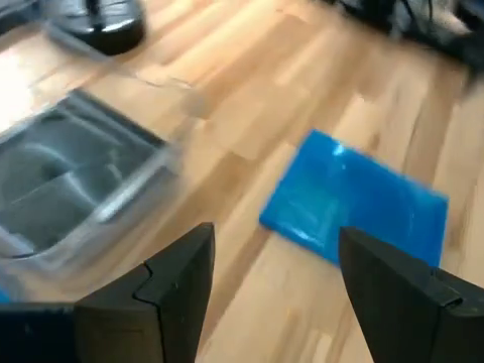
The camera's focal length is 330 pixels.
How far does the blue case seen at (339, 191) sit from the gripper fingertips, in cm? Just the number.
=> 26.1
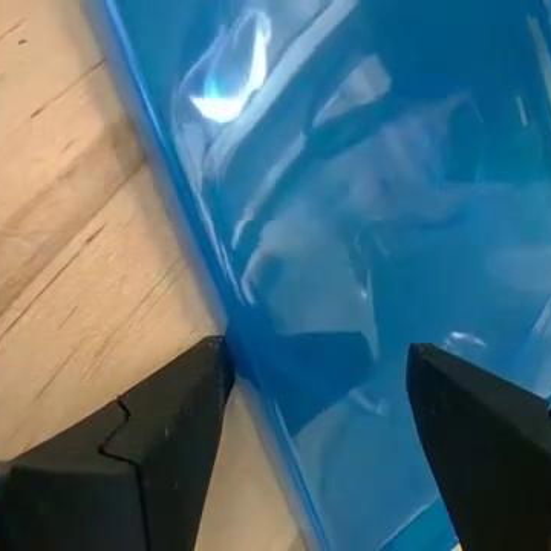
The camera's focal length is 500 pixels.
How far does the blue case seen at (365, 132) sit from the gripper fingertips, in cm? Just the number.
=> 5.6
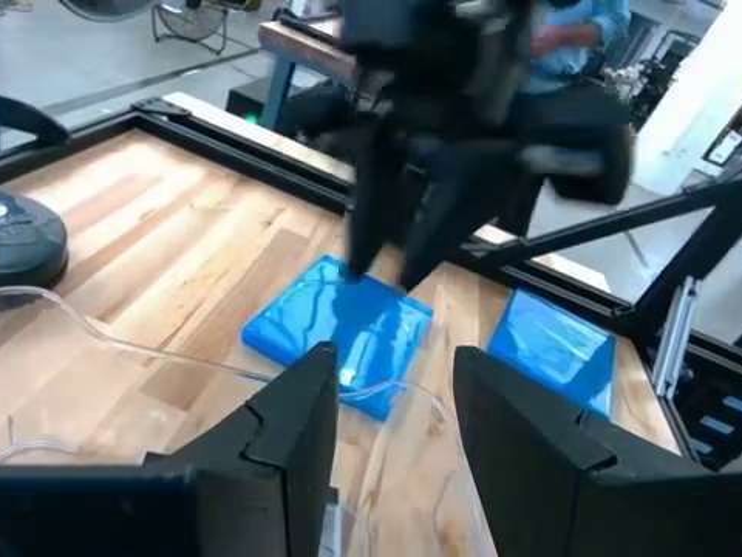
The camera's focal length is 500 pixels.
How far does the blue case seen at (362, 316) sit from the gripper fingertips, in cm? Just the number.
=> 38.5
